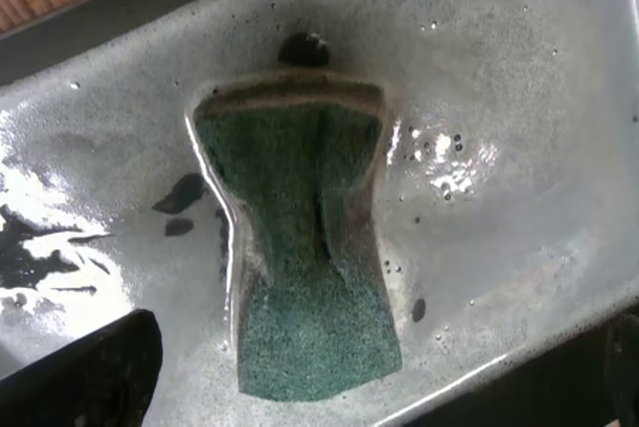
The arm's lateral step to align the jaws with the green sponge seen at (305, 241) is 2.2 centimetres to the left.
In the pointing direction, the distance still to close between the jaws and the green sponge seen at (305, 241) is 4.1 centimetres.
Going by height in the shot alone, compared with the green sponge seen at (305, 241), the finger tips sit lower.
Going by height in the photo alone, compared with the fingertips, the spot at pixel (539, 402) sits lower.
